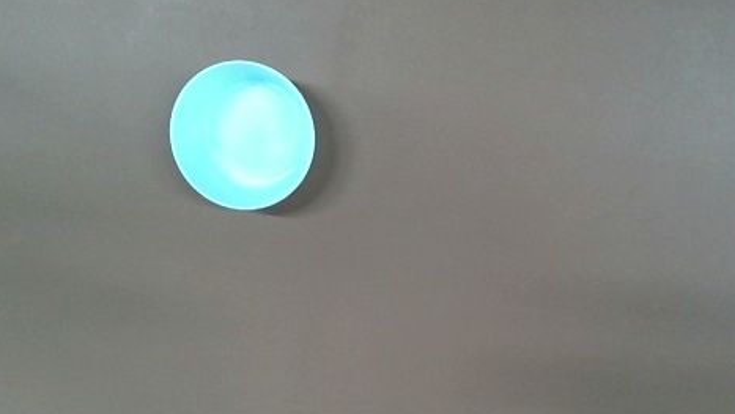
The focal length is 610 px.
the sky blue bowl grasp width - 119 millimeters
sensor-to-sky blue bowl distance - 529 millimeters
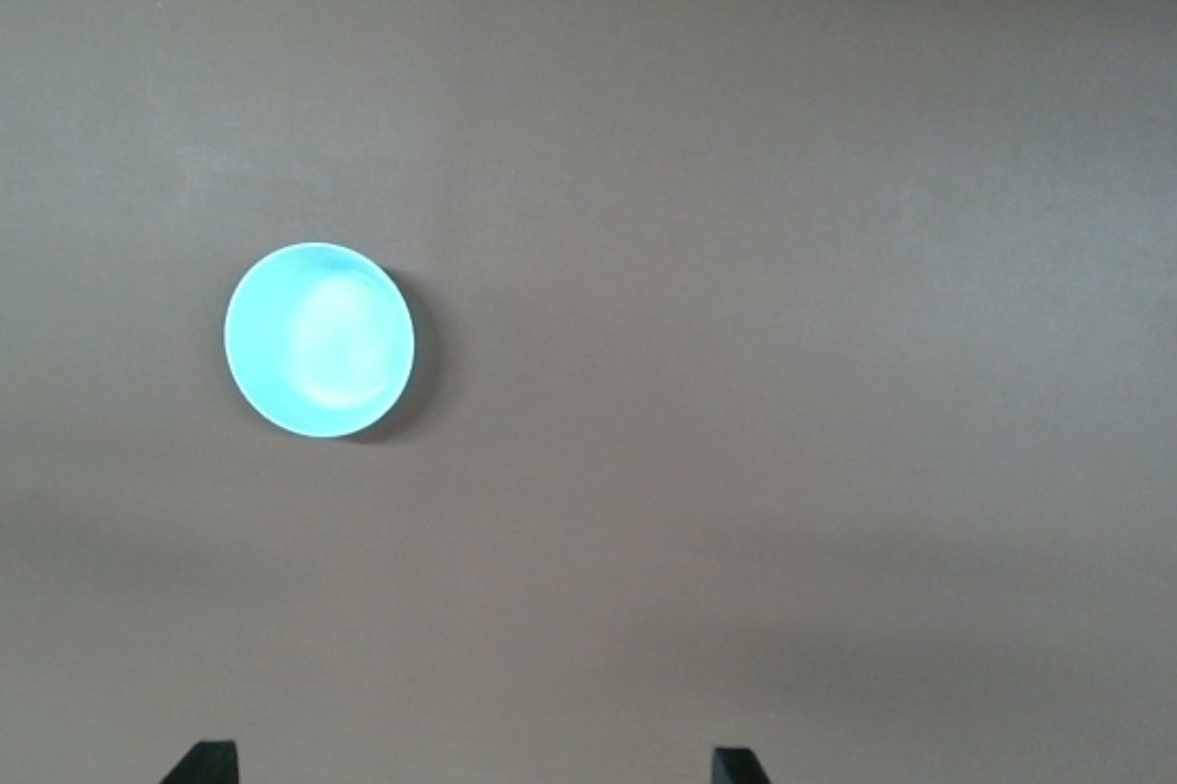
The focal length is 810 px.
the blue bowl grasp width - 119 millimeters
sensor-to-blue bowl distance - 537 millimeters
